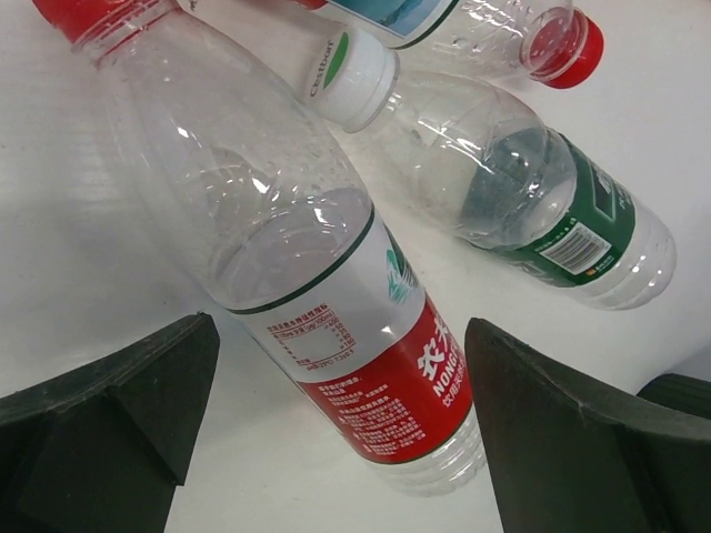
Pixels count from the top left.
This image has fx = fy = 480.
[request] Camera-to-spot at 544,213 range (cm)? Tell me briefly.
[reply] The spot at 544,213 is at a depth of 20.3 cm.
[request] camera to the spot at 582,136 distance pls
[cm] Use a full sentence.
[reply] From where the picture was taken, the spot at 582,136 is about 30.2 cm away.
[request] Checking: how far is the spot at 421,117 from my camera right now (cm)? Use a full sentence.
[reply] From the viewpoint of this photo, the spot at 421,117 is 18.8 cm away.
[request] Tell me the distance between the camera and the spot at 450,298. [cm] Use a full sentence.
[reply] The camera is separated from the spot at 450,298 by 26.3 cm.
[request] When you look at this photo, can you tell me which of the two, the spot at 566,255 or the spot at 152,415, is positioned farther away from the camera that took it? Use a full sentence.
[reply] Measured from the camera, the farther of the spot at 566,255 and the spot at 152,415 is the spot at 566,255.
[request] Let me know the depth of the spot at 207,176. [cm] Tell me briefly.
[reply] The spot at 207,176 is at a depth of 14.2 cm.
